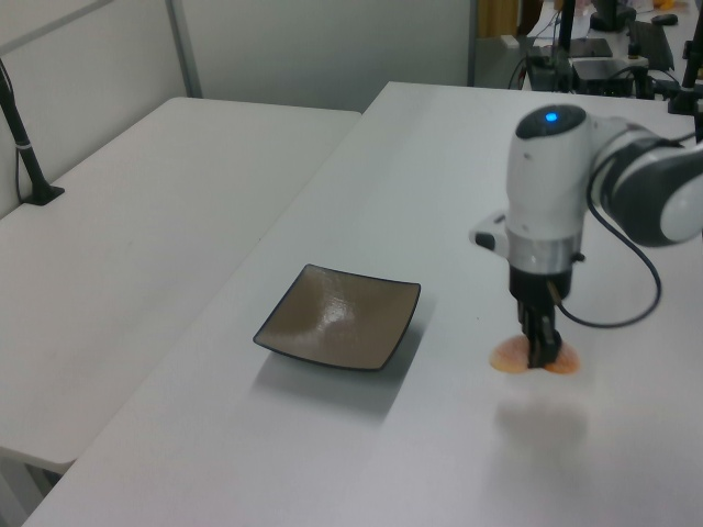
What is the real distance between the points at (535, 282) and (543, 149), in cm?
17.4
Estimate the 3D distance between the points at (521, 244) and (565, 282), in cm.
8.3
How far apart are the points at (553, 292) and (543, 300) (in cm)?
1.5
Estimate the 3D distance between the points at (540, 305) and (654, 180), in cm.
21.3
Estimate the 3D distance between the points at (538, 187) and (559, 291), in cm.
15.4
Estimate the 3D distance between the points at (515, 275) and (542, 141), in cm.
18.4
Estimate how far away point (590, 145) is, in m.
0.705
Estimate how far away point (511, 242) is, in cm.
77.4
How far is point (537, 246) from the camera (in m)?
0.749
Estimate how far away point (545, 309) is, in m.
0.808
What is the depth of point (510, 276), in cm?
82.3
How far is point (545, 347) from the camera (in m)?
0.809
